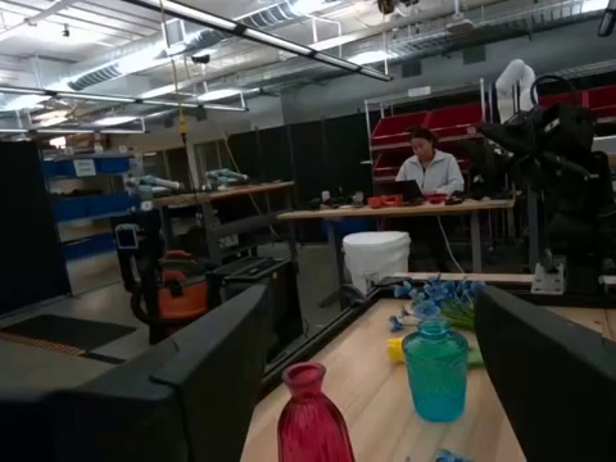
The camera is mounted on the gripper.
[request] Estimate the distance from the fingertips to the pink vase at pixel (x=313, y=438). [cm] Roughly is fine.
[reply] about 28 centimetres
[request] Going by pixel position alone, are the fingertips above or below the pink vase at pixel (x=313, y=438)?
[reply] above
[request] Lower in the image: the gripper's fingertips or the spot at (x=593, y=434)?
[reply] the spot at (x=593, y=434)
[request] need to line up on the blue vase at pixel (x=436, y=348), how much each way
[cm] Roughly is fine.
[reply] right by 8 centimetres, then down by 20 centimetres
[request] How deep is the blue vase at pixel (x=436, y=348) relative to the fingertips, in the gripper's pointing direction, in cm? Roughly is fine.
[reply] about 26 centimetres
